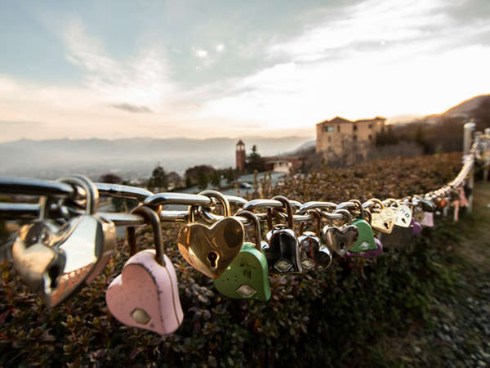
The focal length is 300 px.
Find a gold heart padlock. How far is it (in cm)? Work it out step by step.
Position in the image: (211, 240)
Opposite edges: (199, 271), (227, 199)
Size in pixels = sqrt((227 - 199)**2 + (271 - 199)**2) = 77 px
True size ~ 5.7 cm
Distance from the camera = focal length * true size / size in pixels = 300 * 5.7 / 77 = 22.2 cm
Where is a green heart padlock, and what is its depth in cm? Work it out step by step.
Position in the image: (247, 270)
Opposite edges: (242, 298), (255, 215)
Size in pixels = sqrt((255 - 242)**2 + (298 - 215)**2) = 84 px
True size ~ 7.0 cm
Distance from the camera = focal length * true size / size in pixels = 300 * 7.0 / 84 = 25.0 cm
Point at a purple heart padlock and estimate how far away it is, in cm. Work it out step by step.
Position in the image: (369, 252)
Opposite edges: (347, 256), (382, 246)
Size in pixels = sqrt((382 - 347)**2 + (256 - 246)**2) = 36 px
True size ~ 4.6 cm
Distance from the camera = focal length * true size / size in pixels = 300 * 4.6 / 36 = 38.3 cm
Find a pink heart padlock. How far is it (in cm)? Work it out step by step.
Position in the image: (146, 286)
Opposite edges: (146, 329), (148, 208)
Size in pixels = sqrt((148 - 146)**2 + (329 - 208)**2) = 121 px
True size ~ 7.5 cm
Distance from the camera = focal length * true size / size in pixels = 300 * 7.5 / 121 = 18.6 cm
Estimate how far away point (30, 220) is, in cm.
15.8
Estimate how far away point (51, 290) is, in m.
0.153
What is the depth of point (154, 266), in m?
0.183
